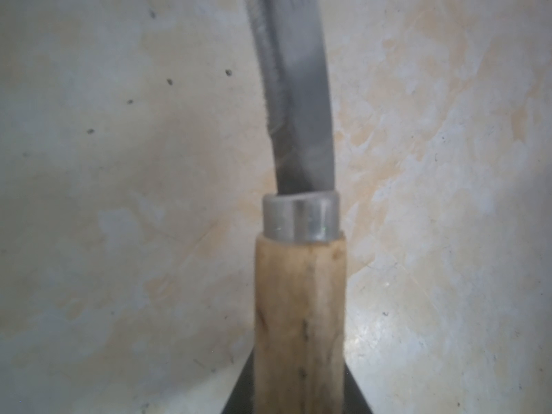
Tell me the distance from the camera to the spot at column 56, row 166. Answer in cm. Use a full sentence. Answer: From the look of it, the spot at column 56, row 166 is 8.5 centimetres from the camera.
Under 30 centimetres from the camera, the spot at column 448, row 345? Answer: Yes
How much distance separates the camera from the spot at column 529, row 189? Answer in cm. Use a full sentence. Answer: The image puts the spot at column 529, row 189 at a depth of 13.7 centimetres.
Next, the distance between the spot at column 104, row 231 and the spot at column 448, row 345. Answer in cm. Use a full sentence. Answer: The spot at column 104, row 231 and the spot at column 448, row 345 sit about 17.4 centimetres from each other.
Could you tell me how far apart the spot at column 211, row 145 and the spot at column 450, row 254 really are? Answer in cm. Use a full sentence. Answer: The direct distance between the spot at column 211, row 145 and the spot at column 450, row 254 works out to 13.4 centimetres.
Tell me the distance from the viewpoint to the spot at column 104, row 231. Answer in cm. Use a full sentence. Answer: Relative to the camera, the spot at column 104, row 231 sits at a depth of 8.7 centimetres.
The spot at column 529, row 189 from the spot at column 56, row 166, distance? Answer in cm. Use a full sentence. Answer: distance from the spot at column 529, row 189 to the spot at column 56, row 166 is roughly 24.0 centimetres
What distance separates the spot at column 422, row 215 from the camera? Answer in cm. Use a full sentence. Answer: Relative to the camera, the spot at column 422, row 215 sits at a depth of 11.9 centimetres.
